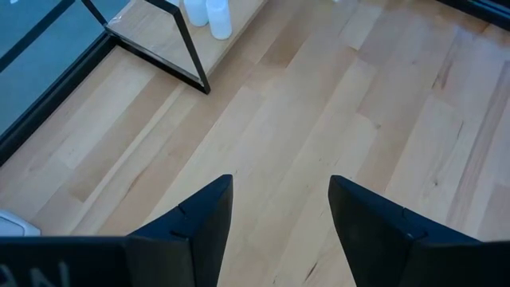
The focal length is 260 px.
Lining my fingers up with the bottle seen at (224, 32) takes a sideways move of 6.3 cm left.
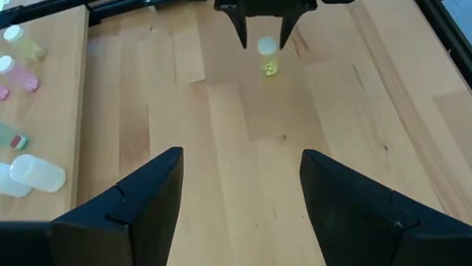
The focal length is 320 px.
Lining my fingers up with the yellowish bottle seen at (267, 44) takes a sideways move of 5.7 cm right.
